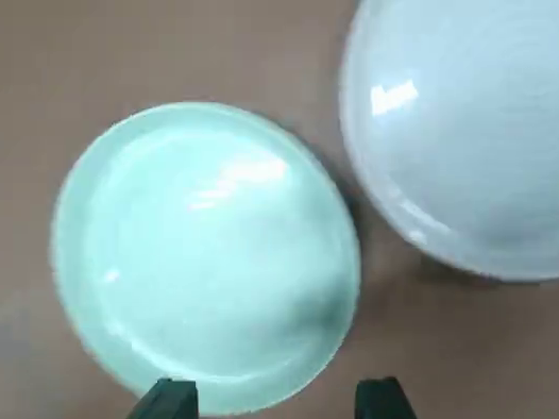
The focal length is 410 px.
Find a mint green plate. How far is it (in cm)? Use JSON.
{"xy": [206, 255], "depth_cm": 25.5}
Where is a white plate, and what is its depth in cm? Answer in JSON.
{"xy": [503, 128], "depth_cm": 21.1}
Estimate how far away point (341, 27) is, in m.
0.215
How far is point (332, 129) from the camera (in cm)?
22.7
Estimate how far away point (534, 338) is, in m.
0.234
